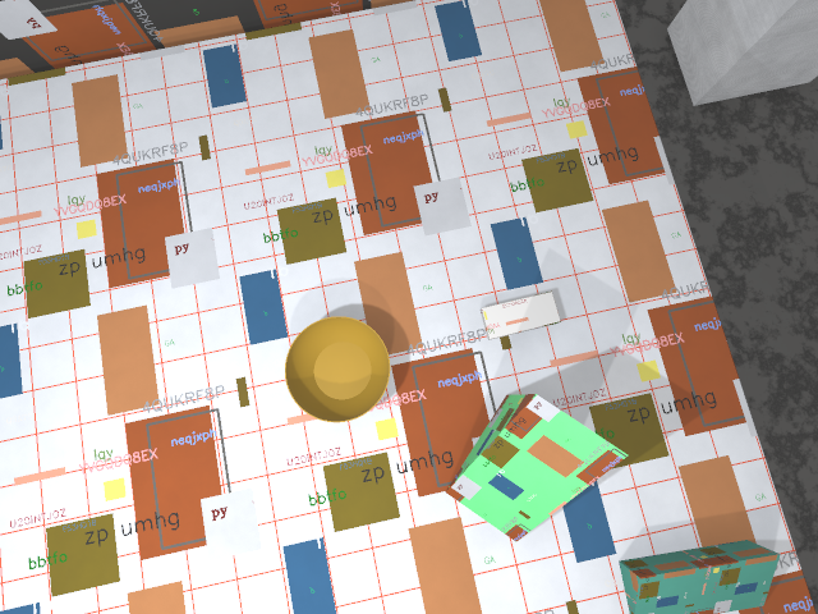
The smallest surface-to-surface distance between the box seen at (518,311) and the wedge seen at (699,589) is 277 millimeters.
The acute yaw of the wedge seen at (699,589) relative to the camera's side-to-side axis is 9 deg.
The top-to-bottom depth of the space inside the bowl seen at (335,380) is 44 millimeters.
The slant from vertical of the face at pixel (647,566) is 0 deg.
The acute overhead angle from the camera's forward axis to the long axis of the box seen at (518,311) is 77 deg.
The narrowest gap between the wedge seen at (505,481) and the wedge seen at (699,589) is 107 millimeters.
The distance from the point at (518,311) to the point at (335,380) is 235 millimeters.
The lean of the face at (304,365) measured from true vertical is 37 deg.
